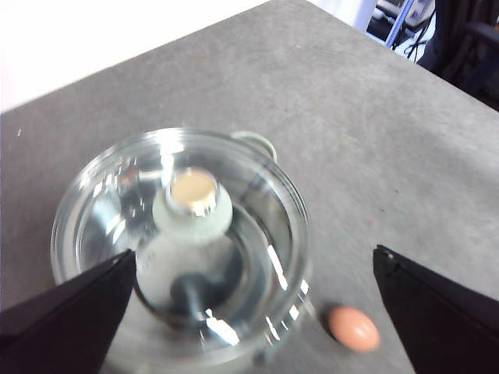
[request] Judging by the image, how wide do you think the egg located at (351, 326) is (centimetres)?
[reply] 4.4 centimetres
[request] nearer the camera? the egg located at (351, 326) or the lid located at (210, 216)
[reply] the lid
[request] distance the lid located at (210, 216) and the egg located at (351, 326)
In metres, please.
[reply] 0.226 metres
